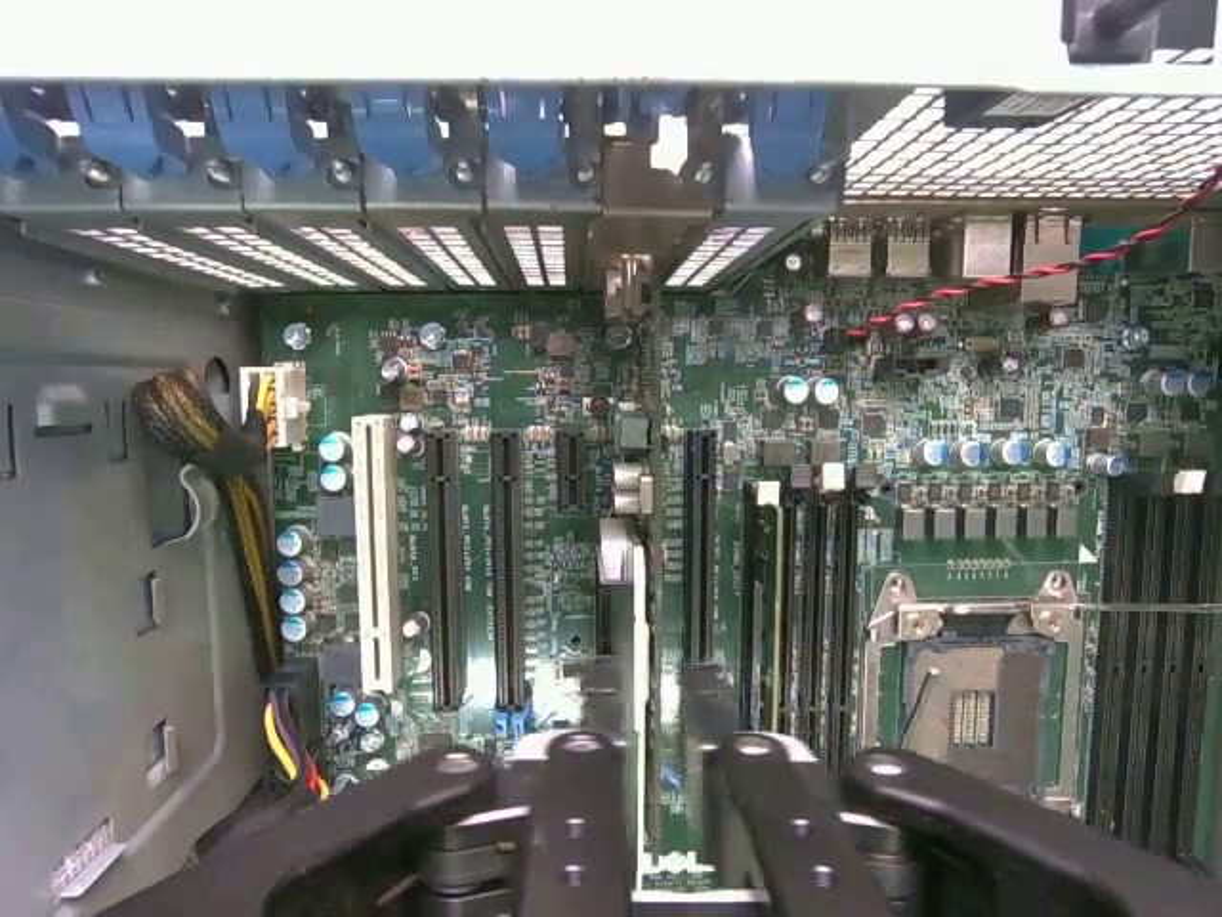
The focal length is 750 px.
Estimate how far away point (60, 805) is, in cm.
15.0
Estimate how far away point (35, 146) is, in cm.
11.7
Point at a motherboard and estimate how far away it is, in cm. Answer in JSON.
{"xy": [871, 520], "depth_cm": 24.8}
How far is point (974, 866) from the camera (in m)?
0.090
